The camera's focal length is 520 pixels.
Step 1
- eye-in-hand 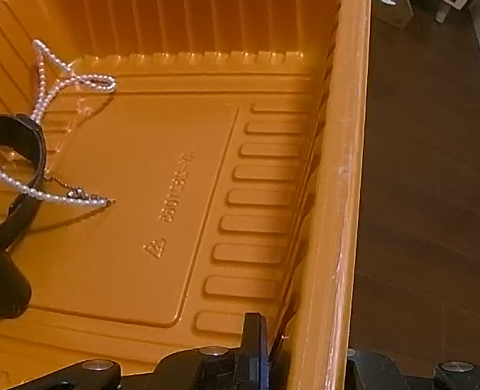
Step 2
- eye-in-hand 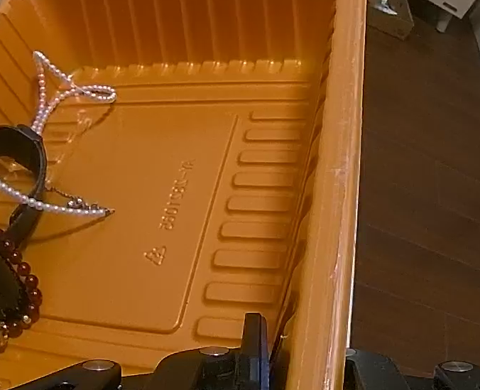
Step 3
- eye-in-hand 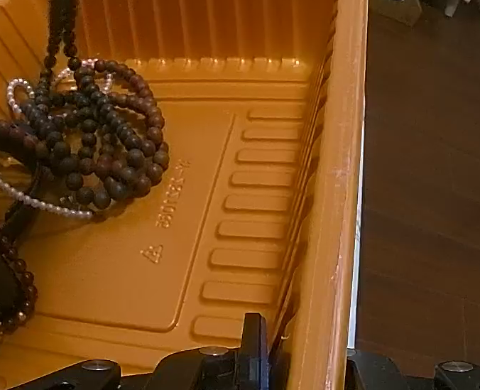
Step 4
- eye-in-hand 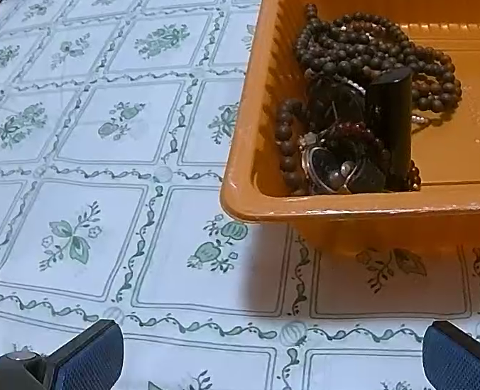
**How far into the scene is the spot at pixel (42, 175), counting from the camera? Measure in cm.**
about 33 cm

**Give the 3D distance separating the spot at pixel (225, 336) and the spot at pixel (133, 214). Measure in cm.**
about 10 cm

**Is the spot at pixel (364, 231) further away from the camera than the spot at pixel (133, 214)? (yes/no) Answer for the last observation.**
no

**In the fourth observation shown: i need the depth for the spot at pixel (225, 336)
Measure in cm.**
about 23 cm

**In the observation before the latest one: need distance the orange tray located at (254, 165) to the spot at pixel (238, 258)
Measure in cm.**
about 5 cm

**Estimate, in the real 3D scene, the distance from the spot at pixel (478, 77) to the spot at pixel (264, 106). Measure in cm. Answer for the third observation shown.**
about 148 cm

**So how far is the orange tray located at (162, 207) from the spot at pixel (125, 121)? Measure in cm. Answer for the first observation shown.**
about 6 cm

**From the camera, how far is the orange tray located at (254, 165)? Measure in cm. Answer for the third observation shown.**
about 23 cm

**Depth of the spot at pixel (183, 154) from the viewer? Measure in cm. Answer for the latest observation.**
about 32 cm

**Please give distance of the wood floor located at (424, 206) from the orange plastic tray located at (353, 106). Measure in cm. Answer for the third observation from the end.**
about 108 cm

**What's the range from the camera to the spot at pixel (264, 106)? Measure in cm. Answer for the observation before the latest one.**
about 25 cm

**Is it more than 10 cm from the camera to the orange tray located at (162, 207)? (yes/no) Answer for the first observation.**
yes

